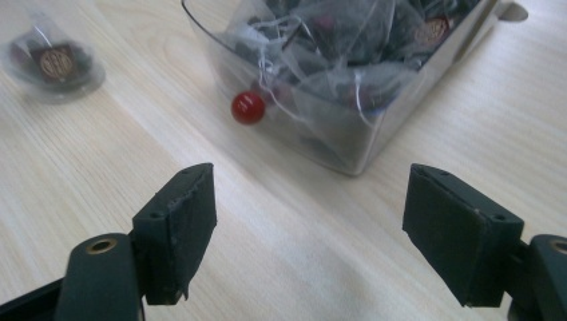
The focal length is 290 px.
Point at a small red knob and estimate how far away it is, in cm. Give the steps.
Pixel: (248, 106)
Endpoints: (232, 108), (265, 108)
Apparent span = 265 - 232 = 33 px
Real span: about 1.7 cm
Depth = focal length * real span / apparent span = 290 * 1.7 / 33 = 14.9 cm
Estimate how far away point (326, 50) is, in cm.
14.8
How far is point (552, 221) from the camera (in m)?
0.154
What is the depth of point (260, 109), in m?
0.145
